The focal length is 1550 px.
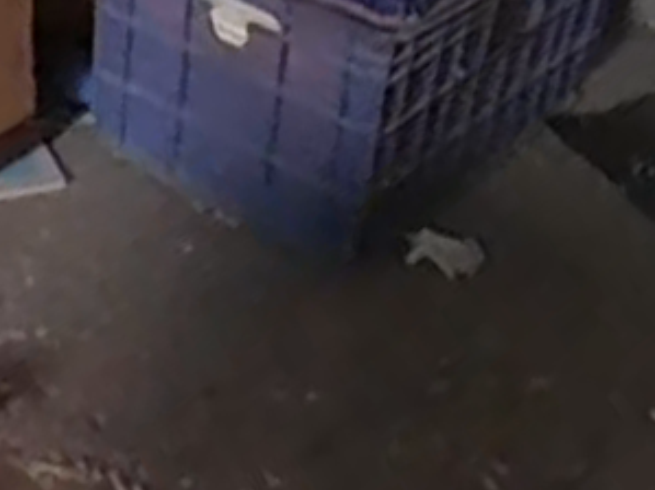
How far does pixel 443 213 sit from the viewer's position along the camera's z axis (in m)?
1.63

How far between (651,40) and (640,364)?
1.730 ft

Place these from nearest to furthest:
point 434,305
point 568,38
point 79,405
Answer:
1. point 79,405
2. point 434,305
3. point 568,38

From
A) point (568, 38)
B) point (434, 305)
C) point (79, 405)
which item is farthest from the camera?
point (568, 38)

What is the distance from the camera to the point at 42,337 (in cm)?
142.2

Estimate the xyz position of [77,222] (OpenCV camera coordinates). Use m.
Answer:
(-0.256, -0.023, 1.581)

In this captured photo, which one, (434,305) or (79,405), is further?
(434,305)

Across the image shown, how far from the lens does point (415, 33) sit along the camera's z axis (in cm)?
145.2

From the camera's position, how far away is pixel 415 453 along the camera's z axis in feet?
4.26

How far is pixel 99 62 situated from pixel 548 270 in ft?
1.74

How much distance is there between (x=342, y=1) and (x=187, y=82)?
23.1 centimetres

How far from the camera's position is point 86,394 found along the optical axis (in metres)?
1.36

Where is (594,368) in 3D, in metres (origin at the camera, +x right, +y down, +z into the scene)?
(0.242, 0.112, 1.446)

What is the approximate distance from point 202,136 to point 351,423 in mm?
435

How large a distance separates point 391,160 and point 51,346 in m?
0.38

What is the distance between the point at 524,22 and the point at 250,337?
0.53m

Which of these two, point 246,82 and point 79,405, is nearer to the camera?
point 79,405

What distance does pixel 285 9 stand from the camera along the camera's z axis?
1481mm

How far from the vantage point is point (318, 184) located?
60.50 inches

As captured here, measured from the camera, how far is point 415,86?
1504 millimetres

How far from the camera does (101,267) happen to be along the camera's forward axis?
1.50m

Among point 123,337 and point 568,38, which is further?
point 568,38

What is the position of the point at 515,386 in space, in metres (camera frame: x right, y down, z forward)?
(0.170, 0.127, 1.435)
